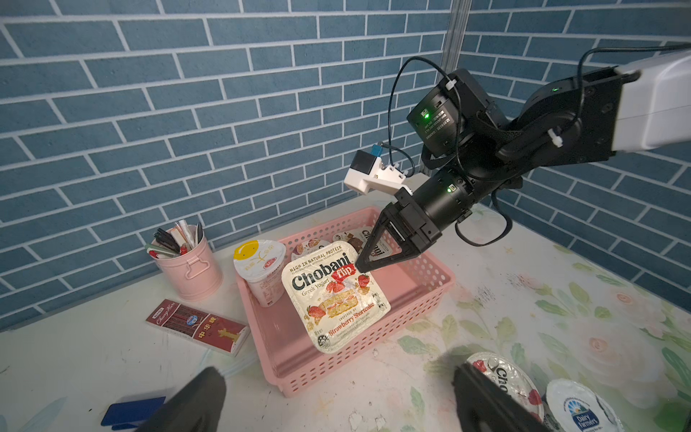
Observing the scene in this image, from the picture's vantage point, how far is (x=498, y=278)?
51.9cm

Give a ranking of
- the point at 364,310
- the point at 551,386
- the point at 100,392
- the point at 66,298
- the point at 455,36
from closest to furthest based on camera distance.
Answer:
the point at 364,310 → the point at 551,386 → the point at 100,392 → the point at 66,298 → the point at 455,36

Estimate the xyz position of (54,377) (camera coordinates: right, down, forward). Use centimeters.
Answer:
(-46.5, 22.3, 39.3)

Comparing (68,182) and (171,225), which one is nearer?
(68,182)

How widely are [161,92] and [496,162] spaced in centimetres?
53.1

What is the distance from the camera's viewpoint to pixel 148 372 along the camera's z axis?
0.396 metres

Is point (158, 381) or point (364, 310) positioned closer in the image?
point (364, 310)

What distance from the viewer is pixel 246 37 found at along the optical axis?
0.446 m

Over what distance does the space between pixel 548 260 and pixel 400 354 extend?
0.433 m

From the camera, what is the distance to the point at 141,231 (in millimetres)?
523

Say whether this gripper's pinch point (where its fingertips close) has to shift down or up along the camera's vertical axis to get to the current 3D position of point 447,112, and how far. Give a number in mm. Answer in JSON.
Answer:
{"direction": "up", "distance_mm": 162}

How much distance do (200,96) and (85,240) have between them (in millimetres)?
351

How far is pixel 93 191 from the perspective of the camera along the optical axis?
446 mm

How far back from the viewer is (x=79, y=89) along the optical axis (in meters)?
0.375

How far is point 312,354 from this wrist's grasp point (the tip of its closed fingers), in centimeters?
34.5

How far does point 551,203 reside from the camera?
0.617 meters

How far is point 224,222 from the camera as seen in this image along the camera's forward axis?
60.8 centimetres

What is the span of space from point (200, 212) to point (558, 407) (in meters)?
0.697

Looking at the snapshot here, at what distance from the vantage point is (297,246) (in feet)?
1.686

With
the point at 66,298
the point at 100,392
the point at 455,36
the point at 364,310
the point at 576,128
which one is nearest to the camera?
the point at 576,128

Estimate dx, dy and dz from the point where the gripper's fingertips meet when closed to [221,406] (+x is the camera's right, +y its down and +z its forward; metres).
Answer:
(-0.043, 0.010, -0.006)

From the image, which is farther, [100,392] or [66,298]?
[66,298]

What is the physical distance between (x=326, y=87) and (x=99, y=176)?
0.483m

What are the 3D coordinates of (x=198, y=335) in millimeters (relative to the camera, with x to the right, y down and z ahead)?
(-245, 172, 427)

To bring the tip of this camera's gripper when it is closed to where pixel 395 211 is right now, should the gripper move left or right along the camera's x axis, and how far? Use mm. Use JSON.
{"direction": "right", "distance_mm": 65}

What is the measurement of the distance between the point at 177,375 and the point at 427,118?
1.644 ft

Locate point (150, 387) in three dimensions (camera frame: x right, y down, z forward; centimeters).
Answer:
(-29.5, 23.0, 37.9)
